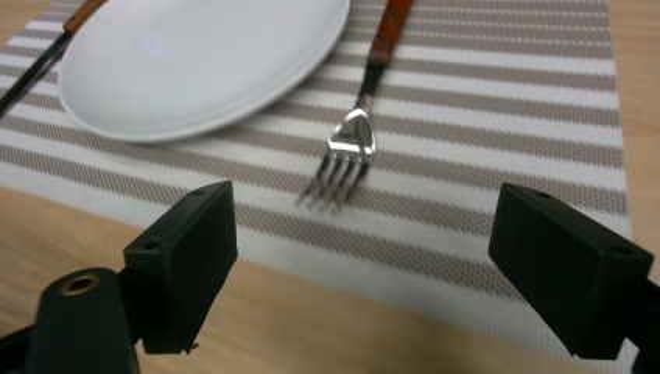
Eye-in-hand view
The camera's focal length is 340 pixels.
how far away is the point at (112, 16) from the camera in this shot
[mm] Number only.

259

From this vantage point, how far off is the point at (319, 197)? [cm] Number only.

16

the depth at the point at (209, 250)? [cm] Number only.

8

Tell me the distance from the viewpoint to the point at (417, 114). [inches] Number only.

7

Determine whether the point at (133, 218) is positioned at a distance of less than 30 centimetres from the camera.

Yep

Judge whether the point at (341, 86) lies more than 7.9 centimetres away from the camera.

Yep

